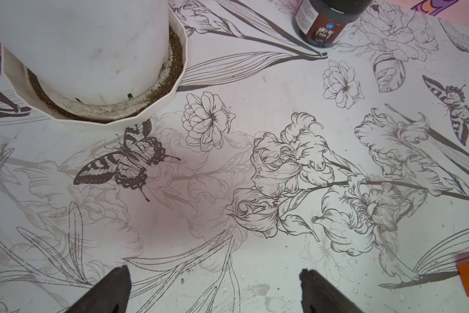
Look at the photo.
[INFO] Gripper-view vertical move to the white pot at (91, 51): up
[INFO] the white pot at (91, 51) lateral offset from jaws: left 8.5 cm
[INFO] forward fingertip travel left to the white pot at (91, 51): 9.0 cm
